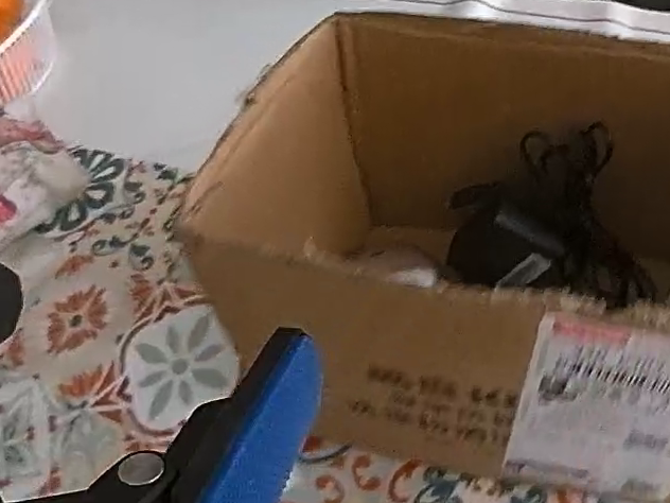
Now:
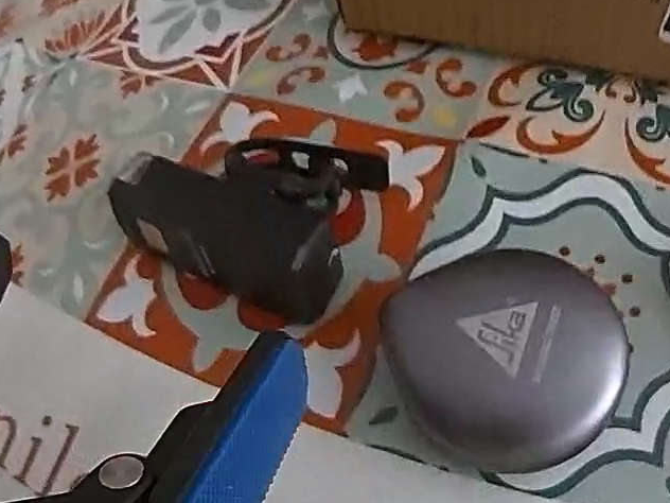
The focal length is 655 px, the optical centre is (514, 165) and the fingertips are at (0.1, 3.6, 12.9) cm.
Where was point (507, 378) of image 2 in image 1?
out of view
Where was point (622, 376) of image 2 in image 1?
out of view
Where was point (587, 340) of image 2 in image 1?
out of view
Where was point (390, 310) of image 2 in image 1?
out of view
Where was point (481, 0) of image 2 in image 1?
[375, 436]
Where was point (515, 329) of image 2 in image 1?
out of view
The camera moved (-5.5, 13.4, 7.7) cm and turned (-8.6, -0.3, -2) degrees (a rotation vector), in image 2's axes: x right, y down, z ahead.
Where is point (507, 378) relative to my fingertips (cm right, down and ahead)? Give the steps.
In image 1: out of view, so can't triangulate
Depth ≈ 13.7 cm
Right of the camera ≈ -0.2 cm
Down from the camera ≈ 4.6 cm
Offset = (right, down, depth) − fingertips = (-0.2, 4.6, 13.7) − (0.1, 3.6, 12.9) = (-0.3, 1.0, 0.8) cm
Is that point where the fingertips would close? maybe
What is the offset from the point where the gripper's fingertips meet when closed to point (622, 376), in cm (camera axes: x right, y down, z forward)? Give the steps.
In image 1: out of view, so can't triangulate
Depth ≈ 14.3 cm
Right of the camera ≈ 2.5 cm
Down from the camera ≈ 4.8 cm
Offset = (right, down, depth) − fingertips = (2.5, 4.8, 14.3) − (0.1, 3.6, 12.9) = (2.4, 1.2, 1.4) cm
Is that point where the fingertips would close? maybe
